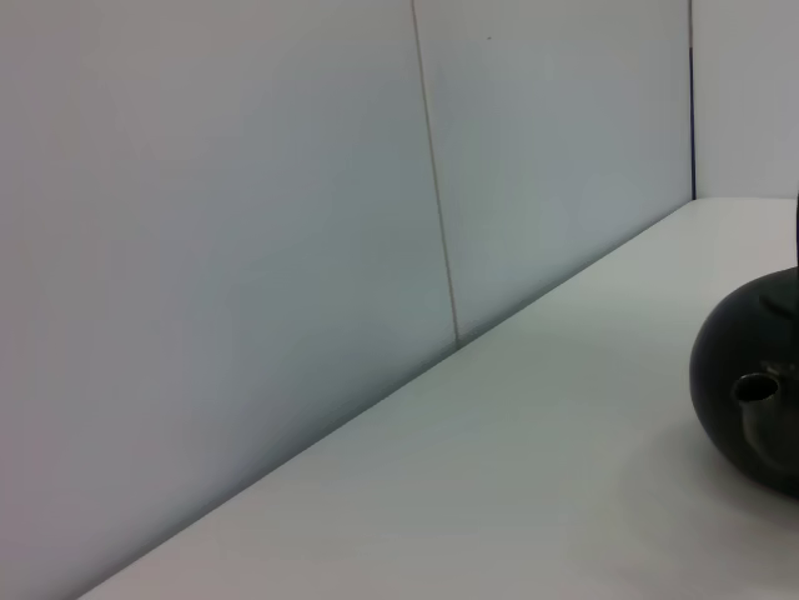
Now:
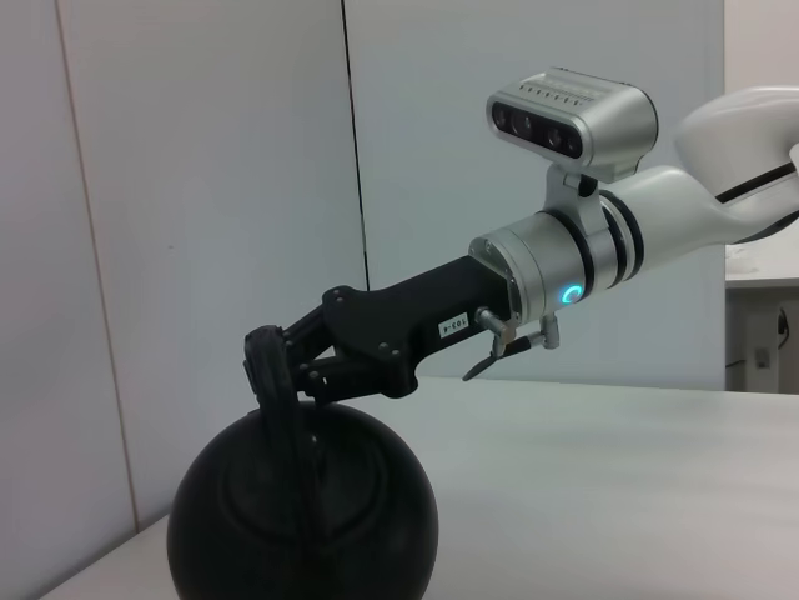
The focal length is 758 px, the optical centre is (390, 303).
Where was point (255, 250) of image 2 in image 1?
[574, 43]
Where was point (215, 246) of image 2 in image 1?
[534, 38]
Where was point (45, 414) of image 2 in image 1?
[377, 220]
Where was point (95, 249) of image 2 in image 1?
[418, 40]
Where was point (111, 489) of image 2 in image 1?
[436, 301]
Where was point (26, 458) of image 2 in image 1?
[362, 264]
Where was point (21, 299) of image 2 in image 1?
[352, 95]
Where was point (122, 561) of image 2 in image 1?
[452, 373]
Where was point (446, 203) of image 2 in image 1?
out of view
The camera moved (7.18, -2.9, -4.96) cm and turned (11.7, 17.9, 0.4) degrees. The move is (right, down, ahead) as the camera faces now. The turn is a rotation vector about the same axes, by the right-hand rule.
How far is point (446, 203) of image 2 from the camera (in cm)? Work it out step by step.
Same point in image 1: out of view, so can't triangulate
Depth by eye ≈ 85.9 cm
